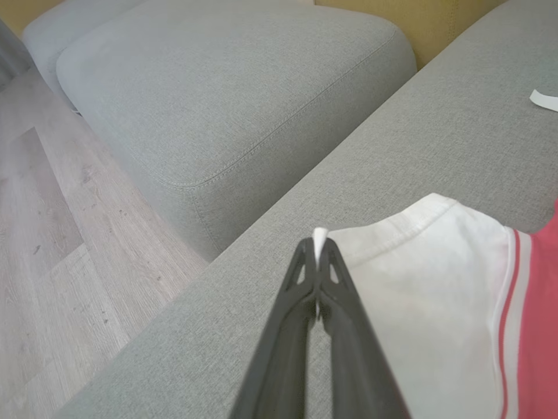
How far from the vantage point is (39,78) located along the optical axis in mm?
2367

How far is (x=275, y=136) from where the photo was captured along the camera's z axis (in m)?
0.44

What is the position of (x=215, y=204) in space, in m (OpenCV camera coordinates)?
(-0.091, -0.007, 0.426)

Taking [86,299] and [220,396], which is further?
[86,299]

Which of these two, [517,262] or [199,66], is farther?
[199,66]

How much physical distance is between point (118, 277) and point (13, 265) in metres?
0.48

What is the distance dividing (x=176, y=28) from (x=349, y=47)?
50.6 centimetres

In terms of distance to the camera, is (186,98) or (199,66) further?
(199,66)

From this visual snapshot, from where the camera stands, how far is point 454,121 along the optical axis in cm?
27.3

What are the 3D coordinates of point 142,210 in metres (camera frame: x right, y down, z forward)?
(-0.440, 0.004, 0.976)

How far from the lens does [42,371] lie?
2.370ft

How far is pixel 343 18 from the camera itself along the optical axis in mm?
573

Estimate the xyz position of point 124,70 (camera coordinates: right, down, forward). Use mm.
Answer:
(-355, -321, 703)

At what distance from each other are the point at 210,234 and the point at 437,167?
332 millimetres

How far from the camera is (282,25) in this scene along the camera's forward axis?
1.998 feet

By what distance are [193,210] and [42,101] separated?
86.89 inches

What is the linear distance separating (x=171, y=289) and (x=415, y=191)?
67.7cm

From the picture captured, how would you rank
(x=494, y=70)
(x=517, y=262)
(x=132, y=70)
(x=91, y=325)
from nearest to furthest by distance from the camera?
(x=517, y=262) → (x=494, y=70) → (x=132, y=70) → (x=91, y=325)

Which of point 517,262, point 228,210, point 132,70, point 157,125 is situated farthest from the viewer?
point 132,70

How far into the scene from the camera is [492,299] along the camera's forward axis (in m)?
0.15

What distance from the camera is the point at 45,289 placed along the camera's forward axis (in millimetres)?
894

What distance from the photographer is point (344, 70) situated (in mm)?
477

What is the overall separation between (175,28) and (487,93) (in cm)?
77.4
